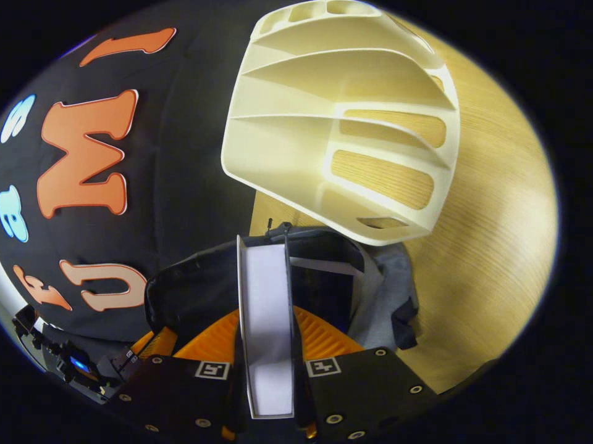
<question>Compare the point at (254, 374) with the point at (319, 144): which one is closer to the camera? Answer in a sentence.</question>
<answer>It's the point at (254, 374).</answer>
<question>Estimate depth: the point at (255, 292). Tell me briefly.</question>
<answer>Somewhere near 4.8 inches.</answer>
<question>how far the point at (99, 201) from the point at (254, 374)
Answer in a sentence.</question>
<answer>That's roughly 20.5 inches.</answer>
